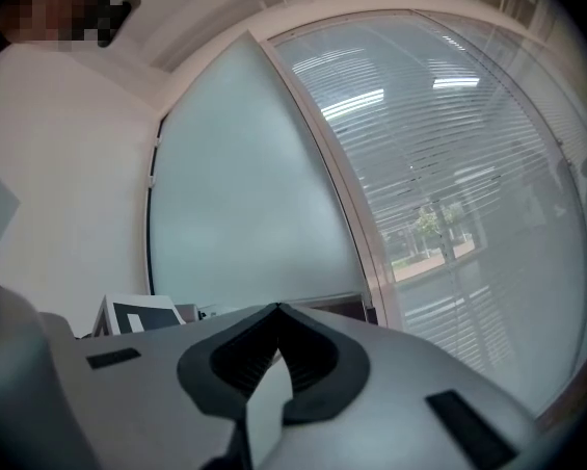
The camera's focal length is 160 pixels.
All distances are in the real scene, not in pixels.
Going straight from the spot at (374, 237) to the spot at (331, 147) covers 256 mm.
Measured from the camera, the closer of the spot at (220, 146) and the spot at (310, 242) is the spot at (310, 242).
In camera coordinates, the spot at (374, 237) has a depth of 337 mm.
